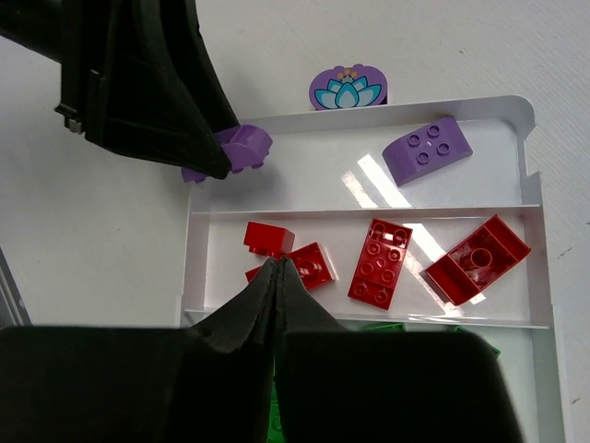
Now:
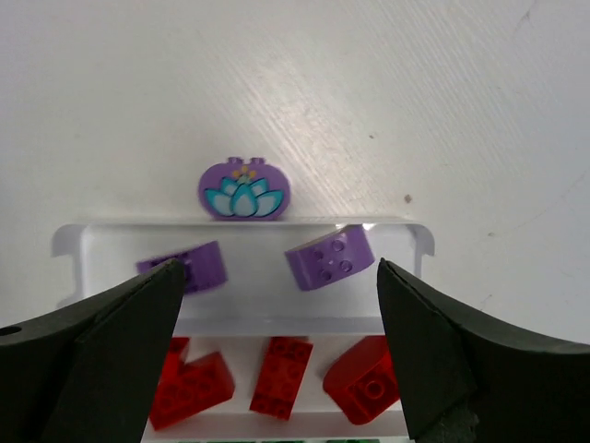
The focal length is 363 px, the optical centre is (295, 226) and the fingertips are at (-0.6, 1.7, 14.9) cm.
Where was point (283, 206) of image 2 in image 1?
[381, 96]
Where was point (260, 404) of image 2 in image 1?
[359, 290]
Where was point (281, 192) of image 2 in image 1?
[379, 86]
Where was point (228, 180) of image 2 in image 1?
[333, 81]
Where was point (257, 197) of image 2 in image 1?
[359, 91]
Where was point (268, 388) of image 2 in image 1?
[367, 273]
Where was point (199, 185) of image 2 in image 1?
[310, 87]
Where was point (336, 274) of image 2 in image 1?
[434, 158]
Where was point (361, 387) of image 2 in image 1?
[466, 255]
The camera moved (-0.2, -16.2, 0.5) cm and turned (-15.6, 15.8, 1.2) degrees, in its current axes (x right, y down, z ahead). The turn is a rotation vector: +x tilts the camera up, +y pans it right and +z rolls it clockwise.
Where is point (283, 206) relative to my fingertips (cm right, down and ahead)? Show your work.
Match in image 1: (381, 96)
Lens distortion: small
With the camera's turn undone = (381, 96) rotated by (15.6, -15.8, -1.2) degrees = (280, -27)
Parallax in y = -27 − 206 = -233 px
Pixels from centre = -27 − 226 = -253 px
Depth = (focal length × move down − pixels from centre × move ahead) / parallax = (363 × (-16.2) − (-253) × 0.5) / (-233) = (-5880.6 − (-126.5)) / (-233) = -5754.1 / (-233) = 24.7 cm
Right of the camera = (x − centre x) × depth / focal length = (283 − 295) × 24.7 / 363 = -0.8 cm
Down from the camera = (y − centre y) × depth / focal length = (206 − 226) × 24.7 / 363 = -1.4 cm
Offset = (right, down, depth) − fingertips = (-0.8, -1.4, 24.7) − (-0.6, 1.7, 14.9) = (-0.2, -3.1, 9.8) cm
Is that point where the fingertips would close? no
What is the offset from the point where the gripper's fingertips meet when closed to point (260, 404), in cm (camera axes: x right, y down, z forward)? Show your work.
Match in image 1: (359, 290)
Lens distortion: small
With the camera's turn undone = (359, 290) rotated by (15.6, -15.8, -1.2) degrees = (258, 189)
Parallax in y = 189 − 404 = -215 px
Pixels from centre = 189 − 226 = -37 px
Depth = (focal length × move down − pixels from centre × move ahead) / parallax = (363 × (-16.2) − (-37) × 0.5) / (-215) = (-5880.6 − (-18.5)) / (-215) = -5862.1 / (-215) = 27.3 cm
Right of the camera = (x − centre x) × depth / focal length = (260 − 295) × 27.3 / 363 = -2.6 cm
Down from the camera = (y − centre y) × depth / focal length = (404 − 226) × 27.3 / 363 = 13.4 cm
Offset = (right, down, depth) − fingertips = (-2.6, 13.4, 27.3) − (-0.6, 1.7, 14.9) = (-2.0, 11.7, 12.4) cm
Is that point where the fingertips would close? no
